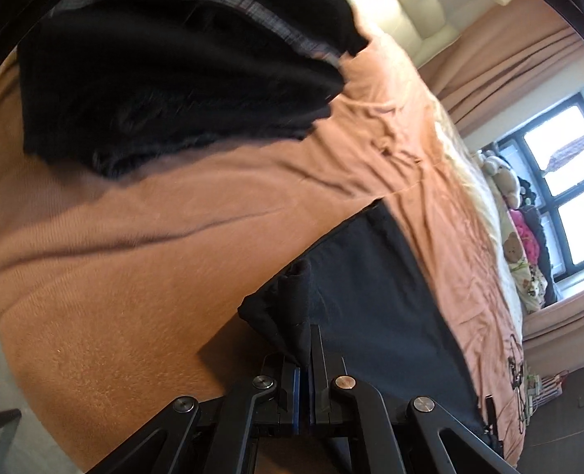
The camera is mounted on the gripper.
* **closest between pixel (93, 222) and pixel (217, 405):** pixel (217, 405)
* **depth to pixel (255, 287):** 0.150 m
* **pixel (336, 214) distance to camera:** 0.244 m
